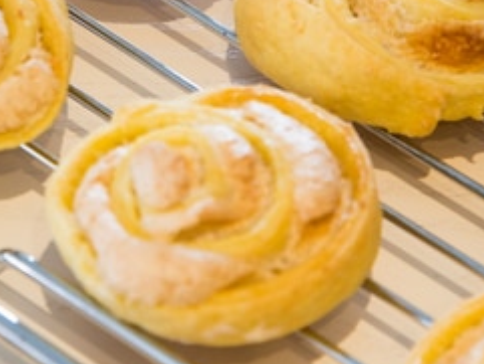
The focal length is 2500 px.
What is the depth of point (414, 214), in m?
0.601
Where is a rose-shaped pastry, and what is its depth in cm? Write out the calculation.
Location: (219, 216)
Edges: (51, 220), (376, 212)
Span in pixels = sqrt((376 - 51)^2 + (220 - 212)^2) = 325 px
Actual span ≈ 7.1 cm
Depth = focal length * actual span / span in pixels = 2500 * 7.1 / 325 = 54.6 cm
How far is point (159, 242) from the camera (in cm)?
54.2
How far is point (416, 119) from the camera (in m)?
0.593
